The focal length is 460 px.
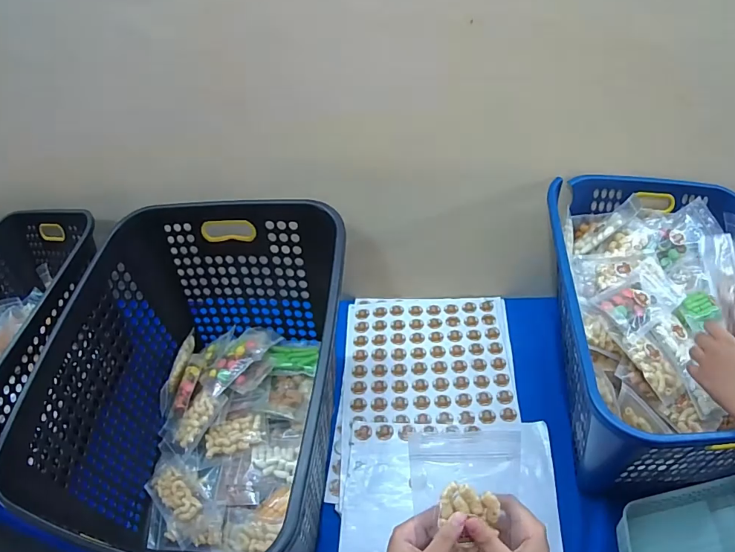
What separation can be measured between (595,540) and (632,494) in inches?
3.85

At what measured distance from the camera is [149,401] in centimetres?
77.8

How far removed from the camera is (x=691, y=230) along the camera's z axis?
687mm

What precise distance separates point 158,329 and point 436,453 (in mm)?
673

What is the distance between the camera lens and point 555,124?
2.468 feet

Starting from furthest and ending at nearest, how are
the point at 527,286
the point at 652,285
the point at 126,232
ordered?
1. the point at 527,286
2. the point at 126,232
3. the point at 652,285

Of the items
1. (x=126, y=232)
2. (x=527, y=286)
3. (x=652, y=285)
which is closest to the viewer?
(x=652, y=285)

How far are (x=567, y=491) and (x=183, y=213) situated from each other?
802mm

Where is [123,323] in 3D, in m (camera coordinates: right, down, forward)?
(-0.447, 0.082, 0.739)

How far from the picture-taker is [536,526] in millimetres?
333

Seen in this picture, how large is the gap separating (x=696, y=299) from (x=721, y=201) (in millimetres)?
237

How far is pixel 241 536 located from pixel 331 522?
0.15 metres

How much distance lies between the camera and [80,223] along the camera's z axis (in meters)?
0.82

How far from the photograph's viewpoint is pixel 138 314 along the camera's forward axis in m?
0.78

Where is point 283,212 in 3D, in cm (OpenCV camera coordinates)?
(-13.7, -10.2, 72.8)

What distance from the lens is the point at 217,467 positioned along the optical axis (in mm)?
715

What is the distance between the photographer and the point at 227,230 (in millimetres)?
755

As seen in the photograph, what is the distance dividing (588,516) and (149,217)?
904 mm

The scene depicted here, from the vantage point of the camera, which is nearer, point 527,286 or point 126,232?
point 126,232

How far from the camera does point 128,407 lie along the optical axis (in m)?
0.72

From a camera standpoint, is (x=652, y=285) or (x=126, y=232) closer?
(x=652, y=285)

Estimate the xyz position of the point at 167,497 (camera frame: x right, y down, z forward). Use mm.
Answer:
(-361, 373, 668)
